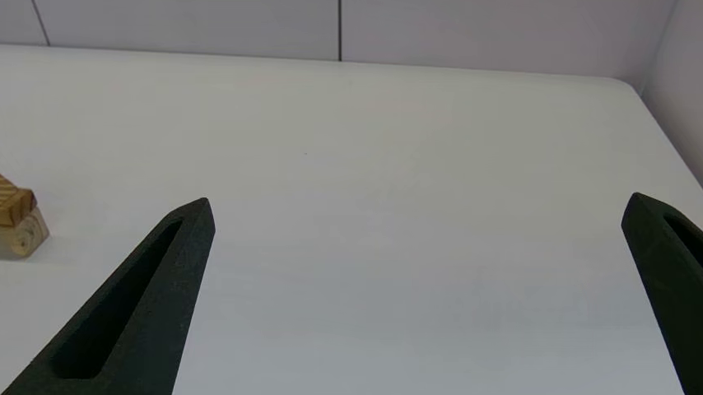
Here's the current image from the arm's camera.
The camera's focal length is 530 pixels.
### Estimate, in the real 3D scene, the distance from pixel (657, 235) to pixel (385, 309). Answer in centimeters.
Estimated: 30.0 centimeters.

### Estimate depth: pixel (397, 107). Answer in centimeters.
Estimated at 64.4 centimeters.

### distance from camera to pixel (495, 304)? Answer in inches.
Estimated at 15.7 inches.

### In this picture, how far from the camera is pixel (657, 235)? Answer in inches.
Close to 4.2 inches.

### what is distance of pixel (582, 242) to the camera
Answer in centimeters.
The camera is 45.6 centimeters from pixel (582, 242).

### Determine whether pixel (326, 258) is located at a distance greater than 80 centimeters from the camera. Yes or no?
no

